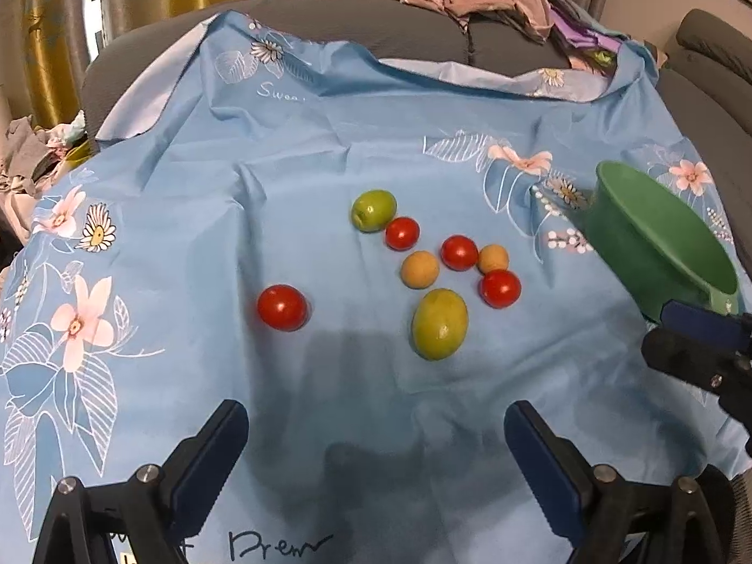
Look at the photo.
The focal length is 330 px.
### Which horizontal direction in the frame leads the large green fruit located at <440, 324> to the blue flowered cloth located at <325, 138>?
left

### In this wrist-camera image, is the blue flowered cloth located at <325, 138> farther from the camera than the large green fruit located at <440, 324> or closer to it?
farther

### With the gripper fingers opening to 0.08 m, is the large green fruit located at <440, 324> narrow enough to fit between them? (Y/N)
Y

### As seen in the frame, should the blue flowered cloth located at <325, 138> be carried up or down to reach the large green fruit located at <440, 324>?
down

